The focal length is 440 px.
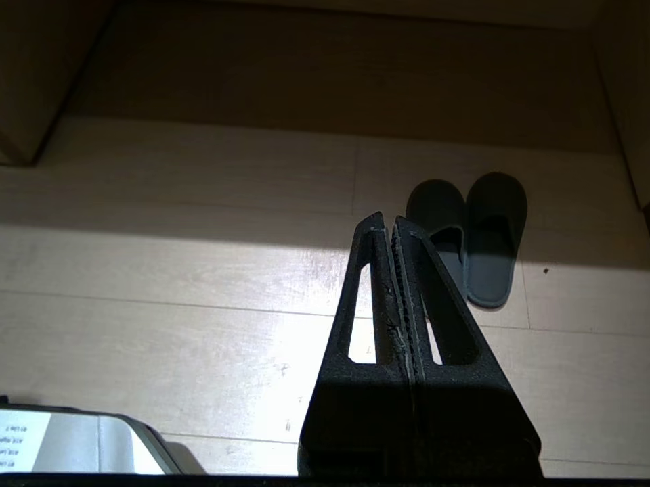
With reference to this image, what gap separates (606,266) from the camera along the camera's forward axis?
2.432 feet

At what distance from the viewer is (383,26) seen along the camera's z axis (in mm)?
1043

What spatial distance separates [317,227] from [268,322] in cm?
19.3

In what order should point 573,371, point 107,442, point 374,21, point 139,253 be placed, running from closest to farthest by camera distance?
point 107,442 < point 573,371 < point 139,253 < point 374,21

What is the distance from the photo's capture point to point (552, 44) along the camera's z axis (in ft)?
3.295

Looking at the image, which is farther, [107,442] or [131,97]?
[131,97]

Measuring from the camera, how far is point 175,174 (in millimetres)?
859

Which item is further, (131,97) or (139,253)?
(131,97)

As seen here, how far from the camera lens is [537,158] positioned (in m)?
0.854

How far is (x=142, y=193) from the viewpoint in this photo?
84.1 cm

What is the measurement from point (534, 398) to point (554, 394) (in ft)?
0.106

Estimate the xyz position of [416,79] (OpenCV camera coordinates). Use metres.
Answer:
(0.205, -0.366, 0.961)

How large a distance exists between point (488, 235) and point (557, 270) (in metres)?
0.138

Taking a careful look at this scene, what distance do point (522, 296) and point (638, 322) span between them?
7.78 inches

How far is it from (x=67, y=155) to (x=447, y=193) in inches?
28.96

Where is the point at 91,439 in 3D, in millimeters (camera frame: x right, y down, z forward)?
(-215, 183, 419)

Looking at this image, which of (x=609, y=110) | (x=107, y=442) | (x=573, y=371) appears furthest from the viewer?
(x=609, y=110)

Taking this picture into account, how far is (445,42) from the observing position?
1.014 meters

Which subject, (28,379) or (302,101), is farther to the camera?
(302,101)

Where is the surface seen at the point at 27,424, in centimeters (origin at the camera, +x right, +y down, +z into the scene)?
(-27.6, 16.9, 42.6)

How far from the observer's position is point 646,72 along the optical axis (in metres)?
0.793

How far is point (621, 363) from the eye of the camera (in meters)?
0.664

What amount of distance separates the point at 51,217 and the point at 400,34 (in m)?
0.838
